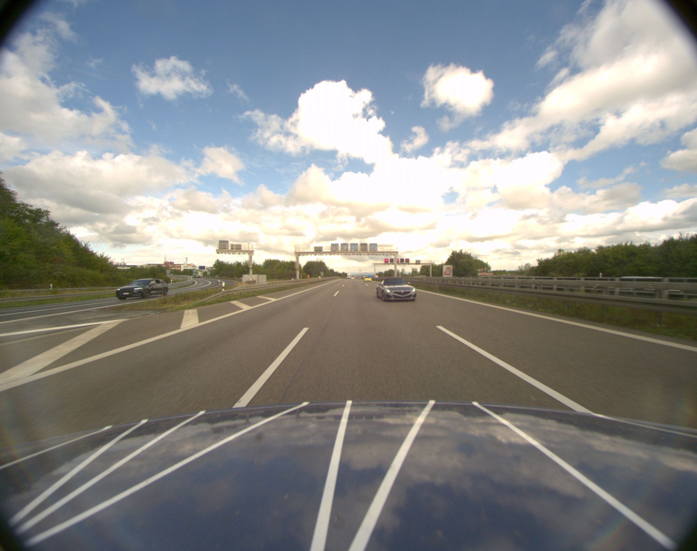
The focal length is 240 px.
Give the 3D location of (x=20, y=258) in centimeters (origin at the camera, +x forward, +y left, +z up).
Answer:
(3889, 5228, 307)

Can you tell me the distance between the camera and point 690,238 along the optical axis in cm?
3943

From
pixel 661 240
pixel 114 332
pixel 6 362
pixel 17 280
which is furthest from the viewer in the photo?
pixel 661 240

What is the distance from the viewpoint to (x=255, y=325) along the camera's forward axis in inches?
335

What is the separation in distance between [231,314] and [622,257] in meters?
72.0

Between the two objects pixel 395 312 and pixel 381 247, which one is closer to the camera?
pixel 395 312

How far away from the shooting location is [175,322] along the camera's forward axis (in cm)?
987

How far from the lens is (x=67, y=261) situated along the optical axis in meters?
48.5

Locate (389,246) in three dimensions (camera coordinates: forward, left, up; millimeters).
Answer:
(47749, -7690, 6115)

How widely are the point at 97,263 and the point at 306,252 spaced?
51.5m

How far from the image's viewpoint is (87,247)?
59.6 metres

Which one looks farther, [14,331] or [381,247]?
[381,247]

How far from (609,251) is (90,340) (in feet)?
260

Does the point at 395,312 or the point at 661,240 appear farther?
the point at 661,240

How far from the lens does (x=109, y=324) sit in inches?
389

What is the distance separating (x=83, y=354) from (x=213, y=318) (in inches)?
179

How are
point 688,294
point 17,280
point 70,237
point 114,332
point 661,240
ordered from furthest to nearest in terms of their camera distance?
1. point 70,237
2. point 661,240
3. point 17,280
4. point 114,332
5. point 688,294

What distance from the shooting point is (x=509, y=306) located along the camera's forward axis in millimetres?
11631

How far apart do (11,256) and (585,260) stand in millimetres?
107324

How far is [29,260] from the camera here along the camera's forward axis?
39.4 m

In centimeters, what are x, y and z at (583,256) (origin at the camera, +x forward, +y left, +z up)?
(6297, -6007, 563)

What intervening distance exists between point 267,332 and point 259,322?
179 cm

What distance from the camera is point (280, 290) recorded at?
28.6 m
